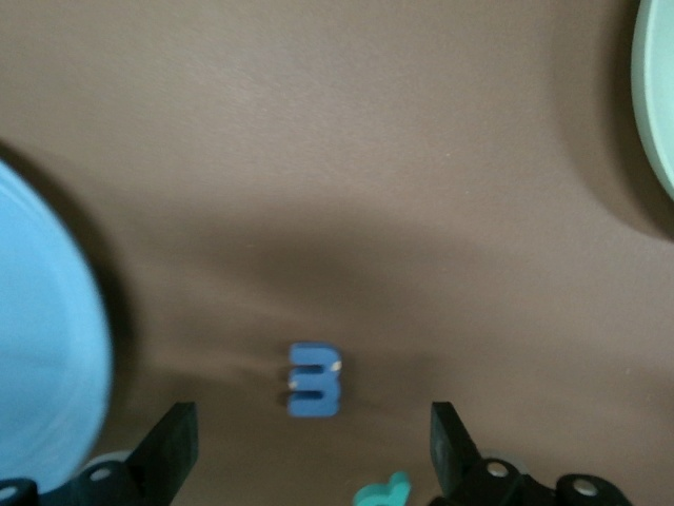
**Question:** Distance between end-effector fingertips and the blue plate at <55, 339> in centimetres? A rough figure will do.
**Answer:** Measured from the fingertips, the blue plate at <55, 339> is 12 cm away.

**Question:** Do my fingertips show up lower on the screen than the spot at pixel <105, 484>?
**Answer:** No.

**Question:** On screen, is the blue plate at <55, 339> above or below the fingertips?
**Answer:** In the camera image, the blue plate at <55, 339> is above the fingertips.

